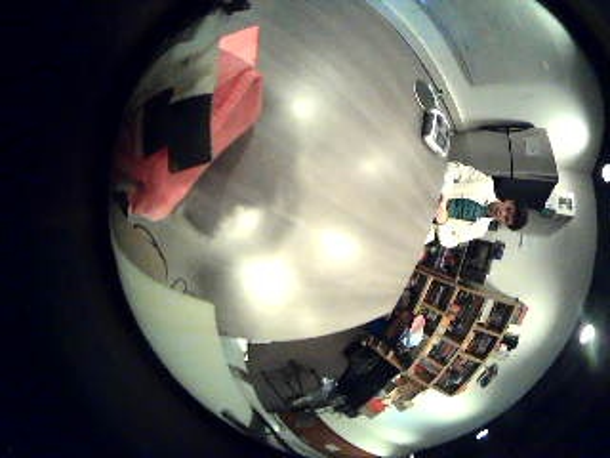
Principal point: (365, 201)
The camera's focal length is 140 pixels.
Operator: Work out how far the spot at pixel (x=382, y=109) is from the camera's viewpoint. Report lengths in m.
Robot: 0.350 m
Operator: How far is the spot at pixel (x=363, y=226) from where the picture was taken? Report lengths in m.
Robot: 0.346 m
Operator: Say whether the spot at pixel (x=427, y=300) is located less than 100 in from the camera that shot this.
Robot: yes
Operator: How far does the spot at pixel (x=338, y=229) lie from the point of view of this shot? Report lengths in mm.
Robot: 303 mm
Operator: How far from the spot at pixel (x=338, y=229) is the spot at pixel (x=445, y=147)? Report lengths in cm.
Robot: 54.3 cm
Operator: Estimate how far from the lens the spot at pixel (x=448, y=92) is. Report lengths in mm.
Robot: 1306 mm
